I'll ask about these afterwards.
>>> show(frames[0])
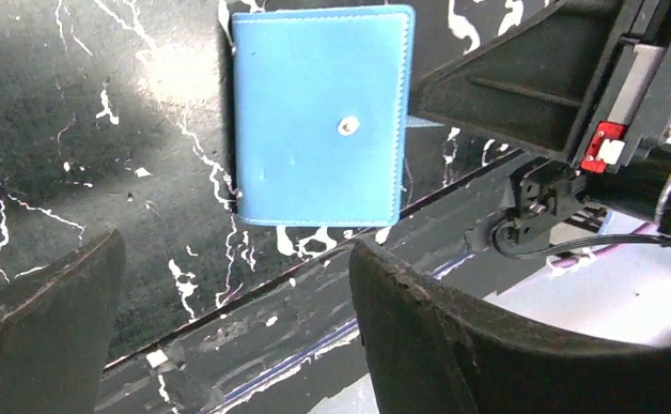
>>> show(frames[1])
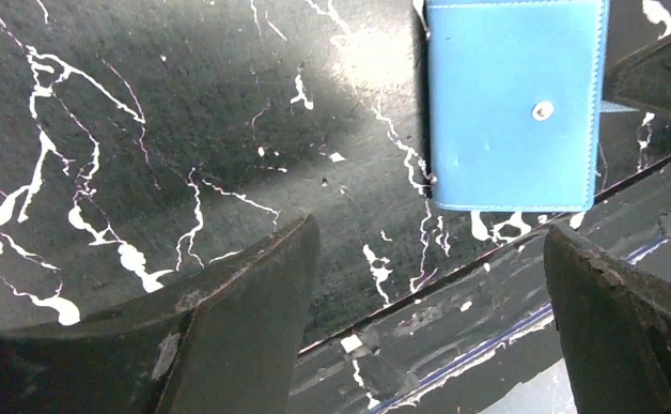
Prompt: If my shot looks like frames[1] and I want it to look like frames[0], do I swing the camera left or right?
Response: right

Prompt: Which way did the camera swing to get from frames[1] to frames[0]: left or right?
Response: right

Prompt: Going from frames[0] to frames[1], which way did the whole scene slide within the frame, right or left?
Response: right

